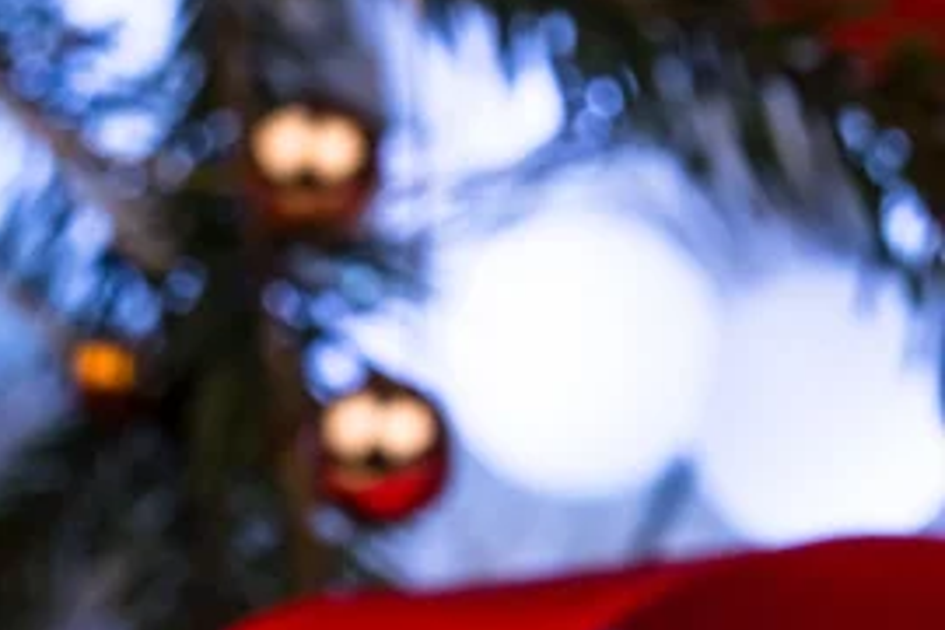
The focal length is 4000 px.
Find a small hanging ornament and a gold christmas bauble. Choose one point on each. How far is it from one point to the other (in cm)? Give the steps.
Small hanging ornament: at (383, 449), depth ≈ 62.7 cm
Gold christmas bauble: at (313, 166), depth ≈ 62.6 cm
Difference in the image plane ≈ 4.6 cm
Depth difference = 62.7 - 62.6 = 0.1 cm
Distance = √(difference in the image plane² + depth difference²) = √(4.6² + 0.1²) = 4.6 cm
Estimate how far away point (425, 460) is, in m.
0.628
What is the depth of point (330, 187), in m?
0.627
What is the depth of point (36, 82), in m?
0.694
